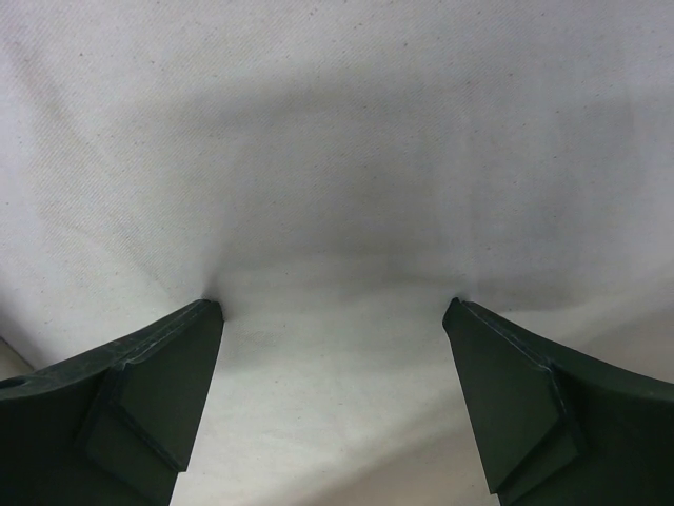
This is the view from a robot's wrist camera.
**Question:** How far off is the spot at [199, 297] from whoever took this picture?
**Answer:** about 15 cm

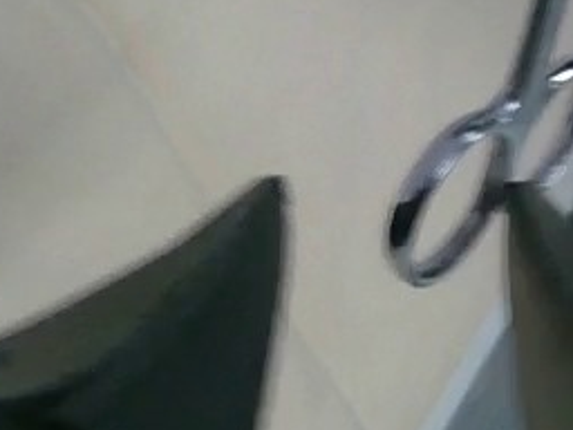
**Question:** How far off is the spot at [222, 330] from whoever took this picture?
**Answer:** about 11 cm

